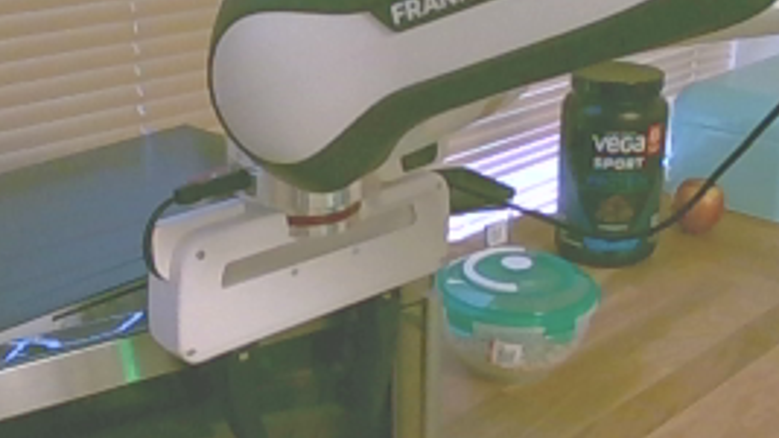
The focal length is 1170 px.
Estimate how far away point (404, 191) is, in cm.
68.6
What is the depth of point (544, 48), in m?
0.427
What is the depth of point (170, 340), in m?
0.637
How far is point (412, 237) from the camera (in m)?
0.720
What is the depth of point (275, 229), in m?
0.647
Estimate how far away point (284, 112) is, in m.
0.485
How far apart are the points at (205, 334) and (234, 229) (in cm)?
6.0
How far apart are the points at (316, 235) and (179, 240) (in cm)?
8.8
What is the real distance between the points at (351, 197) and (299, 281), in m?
0.063
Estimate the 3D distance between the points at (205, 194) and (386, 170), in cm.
10.3
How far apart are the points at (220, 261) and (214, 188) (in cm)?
3.9
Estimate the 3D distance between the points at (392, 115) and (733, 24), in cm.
13.4
